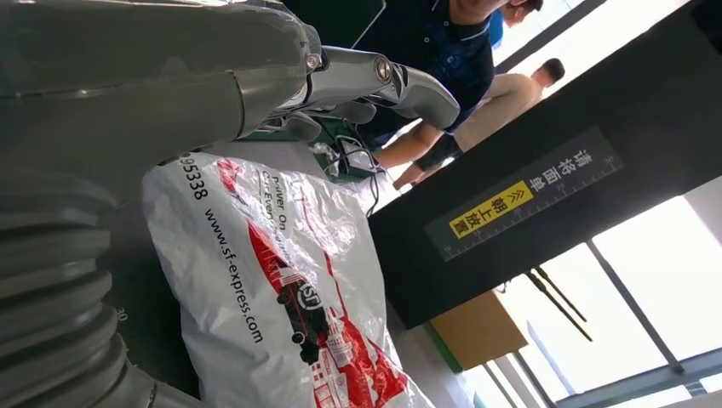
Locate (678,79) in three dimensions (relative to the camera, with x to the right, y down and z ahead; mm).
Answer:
(296, -120, 340)

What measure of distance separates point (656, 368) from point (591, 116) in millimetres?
2699

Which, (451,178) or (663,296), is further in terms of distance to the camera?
(663,296)

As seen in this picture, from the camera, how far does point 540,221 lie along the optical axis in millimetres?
396

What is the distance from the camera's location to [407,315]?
0.465 m

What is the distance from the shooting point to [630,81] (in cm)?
35.3

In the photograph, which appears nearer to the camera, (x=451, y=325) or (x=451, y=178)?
(x=451, y=178)

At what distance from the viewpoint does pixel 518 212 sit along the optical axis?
0.403 m

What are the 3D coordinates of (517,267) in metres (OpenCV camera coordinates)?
(0.174, 0.068, 0.410)

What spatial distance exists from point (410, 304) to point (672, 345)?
8.557ft

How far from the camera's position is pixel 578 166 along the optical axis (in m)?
0.378

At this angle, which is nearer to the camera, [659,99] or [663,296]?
[659,99]

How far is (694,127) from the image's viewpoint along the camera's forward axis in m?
0.340

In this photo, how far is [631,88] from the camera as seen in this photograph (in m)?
0.354

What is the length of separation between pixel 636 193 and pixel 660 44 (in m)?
0.141

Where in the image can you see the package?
(273,297)

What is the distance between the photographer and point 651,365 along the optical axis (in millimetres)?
2261
